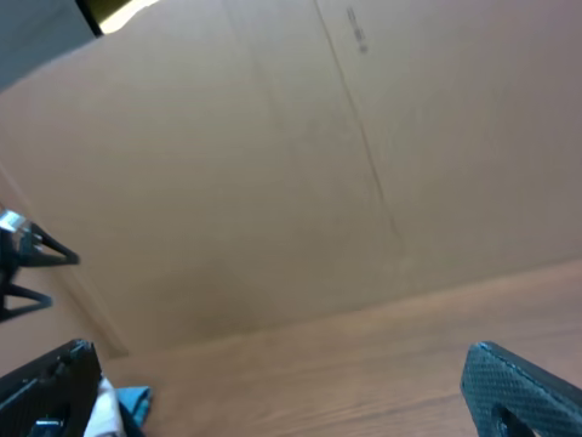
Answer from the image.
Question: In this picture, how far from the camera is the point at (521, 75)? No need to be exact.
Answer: 63cm

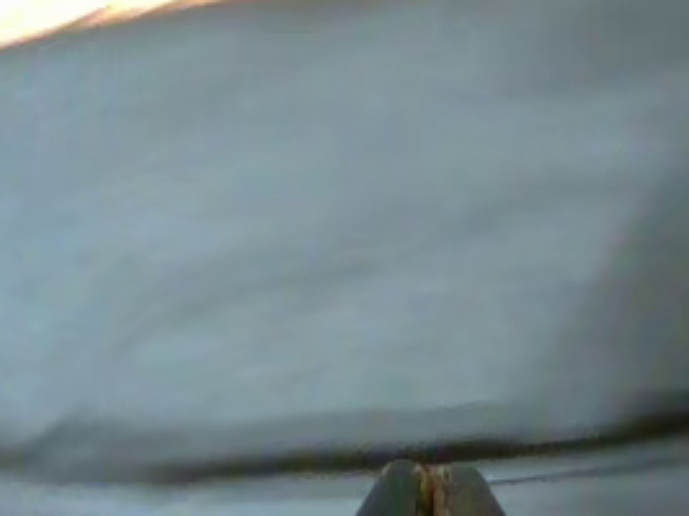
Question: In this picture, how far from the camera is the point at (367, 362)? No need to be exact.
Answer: 19cm

